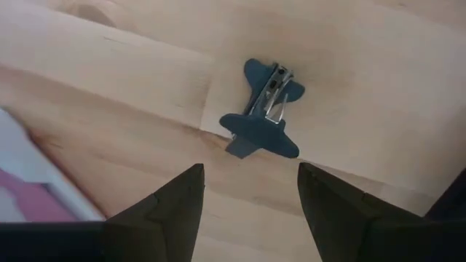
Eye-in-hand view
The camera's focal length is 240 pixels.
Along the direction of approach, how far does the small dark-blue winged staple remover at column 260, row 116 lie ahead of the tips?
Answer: Roughly 41 mm.
